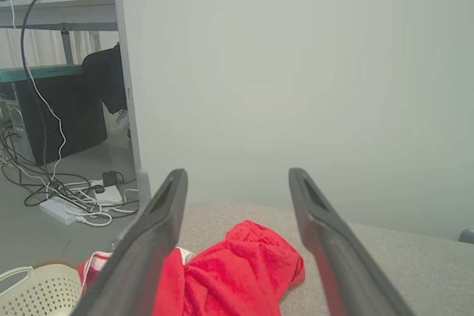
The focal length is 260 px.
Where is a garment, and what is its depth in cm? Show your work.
Pixel: (101, 65)
Edges: (100, 51), (107, 107)
Span in pixels = sqrt((107 - 100)**2 + (107 - 51)**2) = 56 px
Real span ~ 34.3 cm
Depth = focal length * real span / span in pixels = 260 * 34.3 / 56 = 159.2 cm
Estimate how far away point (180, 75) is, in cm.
70.9
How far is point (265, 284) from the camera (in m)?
0.261
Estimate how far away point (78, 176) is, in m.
1.324
